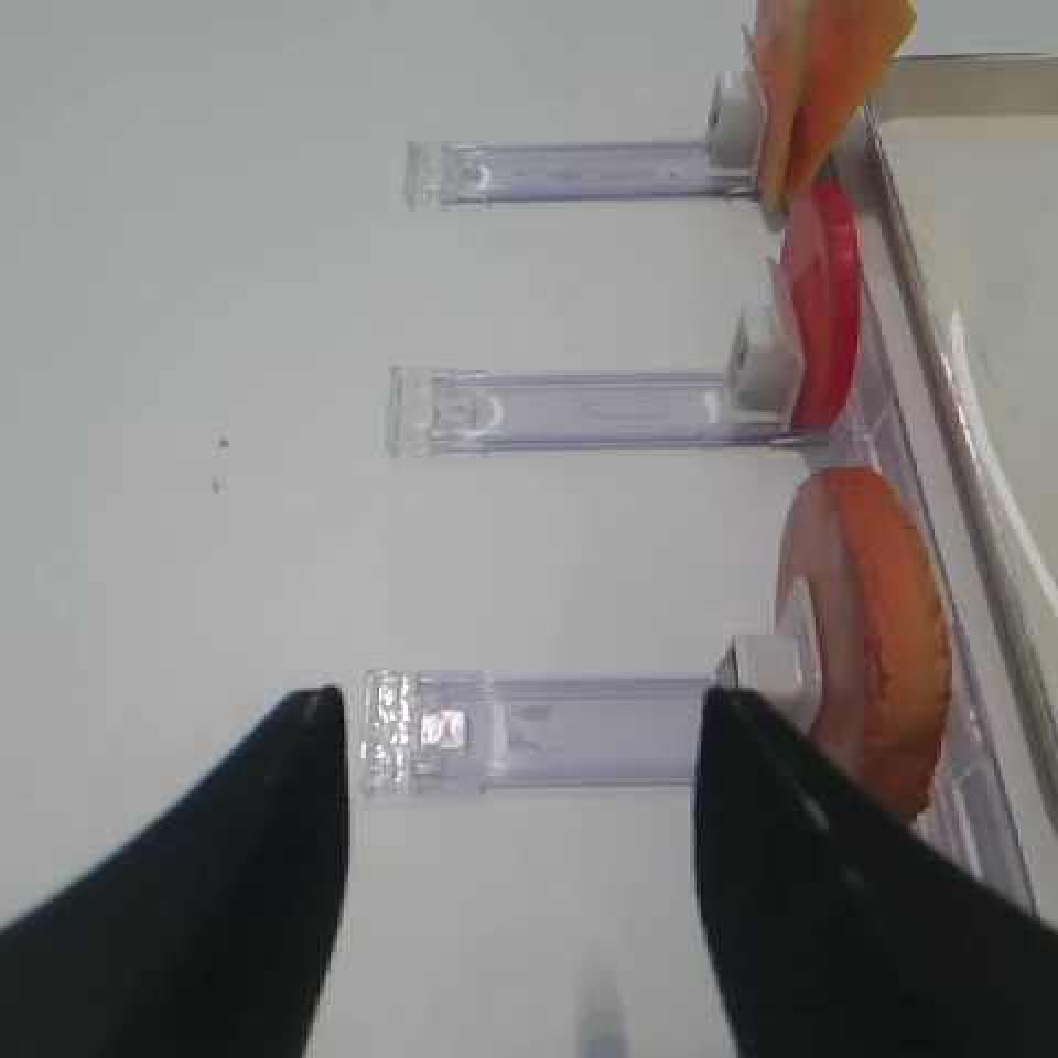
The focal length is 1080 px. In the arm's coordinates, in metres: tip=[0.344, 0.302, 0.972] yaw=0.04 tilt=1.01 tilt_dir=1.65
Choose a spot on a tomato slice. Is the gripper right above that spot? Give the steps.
Tomato slice: pixel (823, 241)
Spot straight below the gripper: (561, 1044)
Gap right in the image ≈ 0.093 m
Gap up in the image ≈ 0.214 m
Image right, in the arm's axes = (cos(yaw), sin(yaw)) = (cos(0.04), sin(0.04)) = (0.999, 0.040)
Image up, in the arm's axes = (-sin(yaw), cos(yaw)) = (-0.040, 0.999)
Move = gap right × image right + gap up × image up = 0.093 × (0.999, 0.040) + 0.214 × (-0.040, 0.999) = (0.084, 0.218) m
New position = tip + move = (0.344, 0.302) + (0.084, 0.218) = (0.428, 0.520) m
Length of the move = √(0.084² + 0.218²) = 0.234 m
Lined up (within 0.02 m)? 0.234 ≥ 0.02, so no
